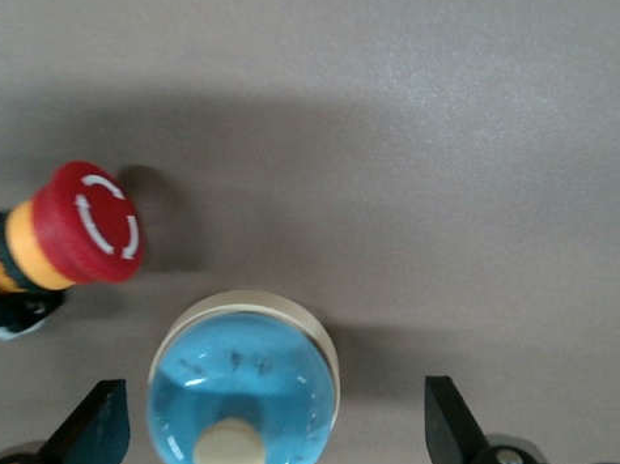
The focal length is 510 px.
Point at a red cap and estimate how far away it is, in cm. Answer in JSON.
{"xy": [86, 226], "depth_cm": 14.3}
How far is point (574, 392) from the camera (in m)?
0.179
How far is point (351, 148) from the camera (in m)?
0.166
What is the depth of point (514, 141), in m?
0.164
